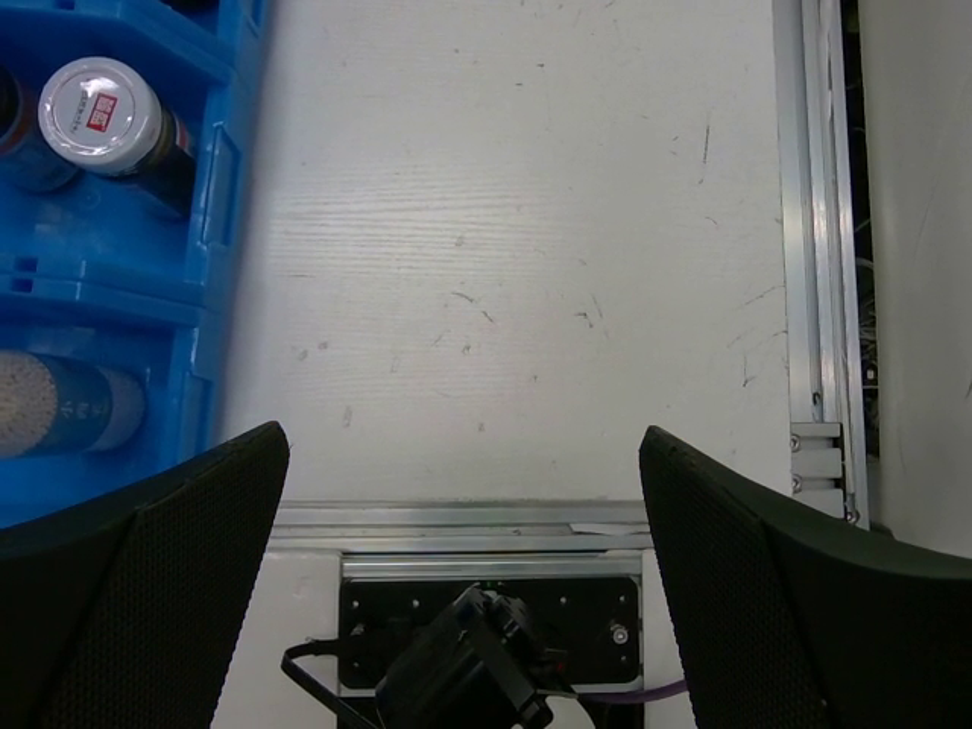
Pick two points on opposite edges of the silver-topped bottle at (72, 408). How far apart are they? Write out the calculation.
Real span ≈ 5.0 cm
Opposite edges: (72, 360), (72, 450)
Span in pixels = 450 − 360 = 90 px
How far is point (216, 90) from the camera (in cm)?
36.6
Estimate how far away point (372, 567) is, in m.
0.404
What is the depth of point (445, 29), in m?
0.432
